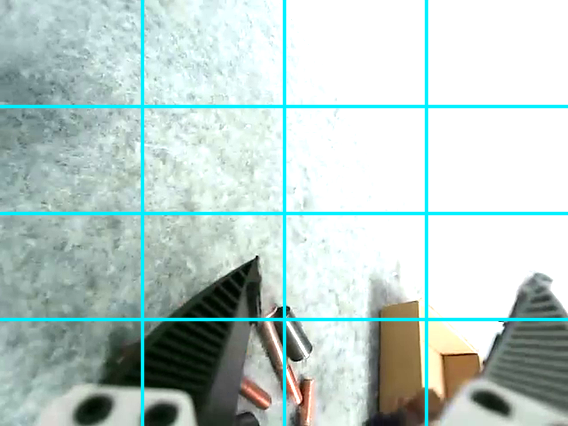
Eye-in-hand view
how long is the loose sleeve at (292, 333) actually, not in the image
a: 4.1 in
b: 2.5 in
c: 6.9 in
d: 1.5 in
d
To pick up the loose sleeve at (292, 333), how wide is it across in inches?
0.7 in.
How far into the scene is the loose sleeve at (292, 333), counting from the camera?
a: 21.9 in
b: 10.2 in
b
